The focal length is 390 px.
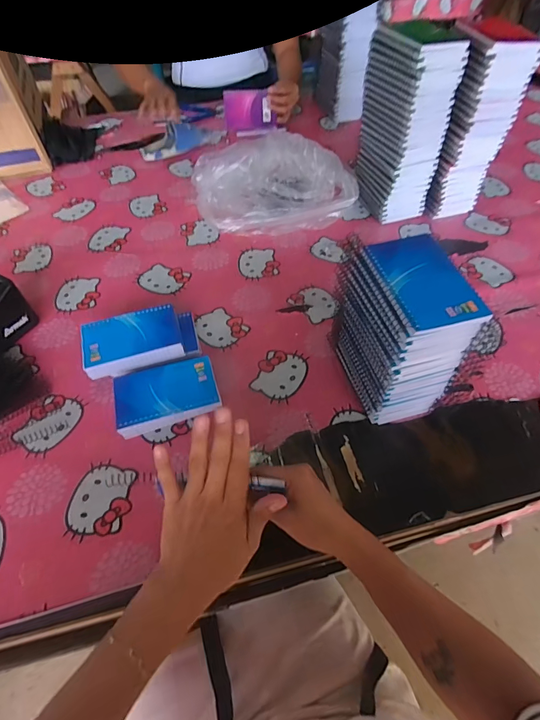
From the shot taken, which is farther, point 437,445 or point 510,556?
point 510,556

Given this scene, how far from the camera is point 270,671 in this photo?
1.677ft

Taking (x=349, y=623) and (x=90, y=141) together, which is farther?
(x=90, y=141)

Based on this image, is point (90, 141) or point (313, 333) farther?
point (90, 141)

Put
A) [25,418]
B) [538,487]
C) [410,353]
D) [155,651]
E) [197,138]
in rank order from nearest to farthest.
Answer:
1. [155,651]
2. [410,353]
3. [538,487]
4. [25,418]
5. [197,138]

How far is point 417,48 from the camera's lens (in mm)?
573

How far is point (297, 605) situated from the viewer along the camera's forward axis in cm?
55.0

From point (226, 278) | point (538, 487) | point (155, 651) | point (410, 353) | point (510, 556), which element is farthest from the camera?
point (510, 556)

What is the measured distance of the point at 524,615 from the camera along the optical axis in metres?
1.155

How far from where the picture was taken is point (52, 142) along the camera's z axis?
94.5 cm

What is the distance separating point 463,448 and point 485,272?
370 mm

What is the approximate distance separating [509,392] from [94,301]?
0.675 meters

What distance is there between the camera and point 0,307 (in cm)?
57.4

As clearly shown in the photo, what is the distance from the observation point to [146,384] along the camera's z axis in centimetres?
52.2

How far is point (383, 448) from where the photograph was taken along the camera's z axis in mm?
501

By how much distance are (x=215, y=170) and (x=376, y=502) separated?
2.121ft

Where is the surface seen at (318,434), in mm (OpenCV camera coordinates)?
(65, 99, 511)

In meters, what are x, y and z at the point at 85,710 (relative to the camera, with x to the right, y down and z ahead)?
(-0.139, 0.264, 0.291)

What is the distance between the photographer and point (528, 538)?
1263 mm

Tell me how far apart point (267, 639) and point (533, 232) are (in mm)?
856

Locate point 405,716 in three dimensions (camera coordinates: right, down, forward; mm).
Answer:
(165, 434, 471)

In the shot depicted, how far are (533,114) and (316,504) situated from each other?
1.288 m

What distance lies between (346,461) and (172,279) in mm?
441
